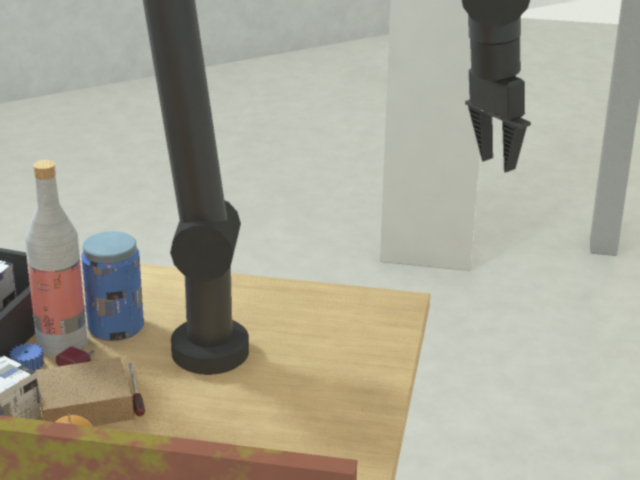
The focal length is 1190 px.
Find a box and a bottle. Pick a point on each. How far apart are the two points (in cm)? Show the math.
Box: pixel (86, 392), depth: about 164.8 cm
Bottle: pixel (54, 269), depth: about 173.0 cm
Gap across the image: about 17.9 cm
Depth gap = 173.0 - 164.8 = 8.2 cm
Straight-line distance = sqrt(gap across the image^2 + depth gap^2) = sqrt(17.9^2 + 8.2^2) = 19.7 cm
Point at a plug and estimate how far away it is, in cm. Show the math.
Location: (73, 356)
Opposite edges: (55, 358), (95, 351)
Span in pixels = sqrt((95 - 55)^2 + (358 - 351)^2) = 41 px
Physical span: about 6.1 cm
Depth = focal length * physical span / span in pixels = 1190 * 6.1 / 41 = 177.0 cm
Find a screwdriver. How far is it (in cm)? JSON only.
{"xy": [136, 396], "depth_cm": 168.8}
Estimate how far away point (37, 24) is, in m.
4.724
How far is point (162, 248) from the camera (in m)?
3.702
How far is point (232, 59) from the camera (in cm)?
525.1
